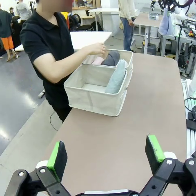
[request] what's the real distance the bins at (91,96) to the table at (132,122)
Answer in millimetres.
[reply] 229 millimetres
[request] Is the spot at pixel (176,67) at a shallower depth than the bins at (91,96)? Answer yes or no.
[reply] no
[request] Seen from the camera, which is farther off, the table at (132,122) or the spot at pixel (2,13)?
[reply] the spot at pixel (2,13)
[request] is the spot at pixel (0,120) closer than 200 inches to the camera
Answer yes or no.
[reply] yes
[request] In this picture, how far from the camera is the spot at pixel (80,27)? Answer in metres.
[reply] 3.502 metres
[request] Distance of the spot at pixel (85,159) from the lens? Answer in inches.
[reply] 22.0 inches
